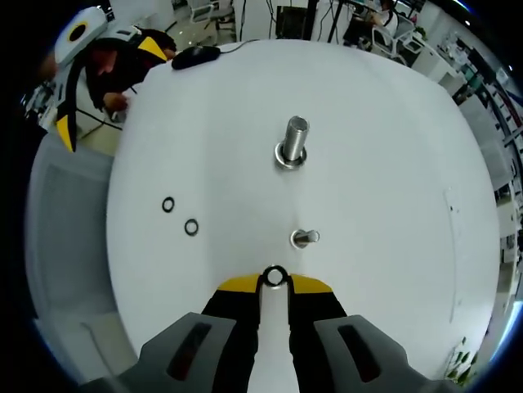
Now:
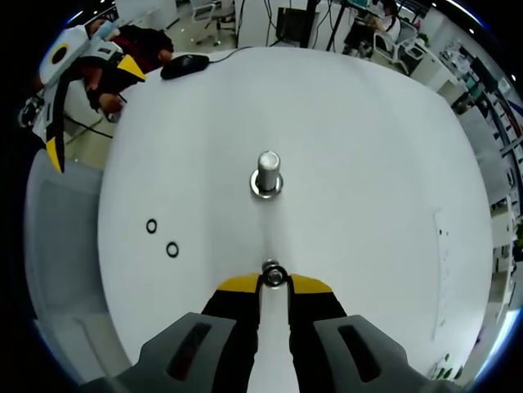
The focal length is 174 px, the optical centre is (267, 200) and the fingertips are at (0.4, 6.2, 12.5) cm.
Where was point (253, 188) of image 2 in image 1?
[278, 158]
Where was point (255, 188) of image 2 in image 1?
[280, 158]
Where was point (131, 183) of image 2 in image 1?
[146, 164]
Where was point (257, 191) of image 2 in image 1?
[281, 160]
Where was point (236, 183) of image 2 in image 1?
[257, 157]
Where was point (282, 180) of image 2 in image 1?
[305, 153]
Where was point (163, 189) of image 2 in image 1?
[180, 166]
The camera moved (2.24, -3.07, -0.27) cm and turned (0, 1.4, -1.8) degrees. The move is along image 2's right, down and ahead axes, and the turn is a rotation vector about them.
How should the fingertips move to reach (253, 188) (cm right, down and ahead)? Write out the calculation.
Match in image 1: (278, 158)
Lens distortion: small
With the camera's turn undone = (278, 158) rotated by (0, -1.4, 1.8) degrees = (275, 158)
Disparity in y = 158 − 188 = -30 px
Pixels from centre = 158 − 200 = -42 px
Depth = (focal length × move down − pixels from centre × move ahead) ÷ disparity = (174 × (-3.07) − (-42) × (-0.27)) ÷ (-30) = (-534.18 − 11.34) ÷ (-30) = -545.52 ÷ (-30) = 18.2 cm
Right of the camera = (x − centre x) × depth ÷ focal length = (253 − 267) × 18.2 ÷ 174 = -1.5 cm
Down from the camera = (y − centre y) × depth ÷ focal length = (188 − 200) × 18.2 ÷ 174 = -1.3 cm
Offset = (right, down, depth) − fingertips = (-1.5, -1.3, 18.2) − (0.4, 6.2, 12.5) = (-1.9, -7.5, 5.7) cm
Would the fingertips close on that exact spot? no
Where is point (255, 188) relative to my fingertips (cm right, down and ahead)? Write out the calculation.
Match in image 1: (280, 158)
Lens distortion: small
With the camera's turn undone = (280, 158) rotated by (0, -1.4, 1.8) degrees = (277, 158)
Disparity in y = 158 − 188 = -30 px
Pixels from centre = 158 − 200 = -42 px
Depth = (focal length × move down − pixels from centre × move ahead) ÷ disparity = (174 × (-3.07) − (-42) × (-0.27)) ÷ (-30) = (-534.18 − 11.34) ÷ (-30) = -545.52 ÷ (-30) = 18.2 cm
Right of the camera = (x − centre x) × depth ÷ focal length = (255 − 267) × 18.2 ÷ 174 = -1.3 cm
Down from the camera = (y − centre y) × depth ÷ focal length = (188 − 200) × 18.2 ÷ 174 = -1.3 cm
Offset = (right, down, depth) − fingertips = (-1.3, -1.3, 18.2) − (0.4, 6.2, 12.5) = (-1.7, -7.5, 5.7) cm
Would the fingertips close on that exact spot? no
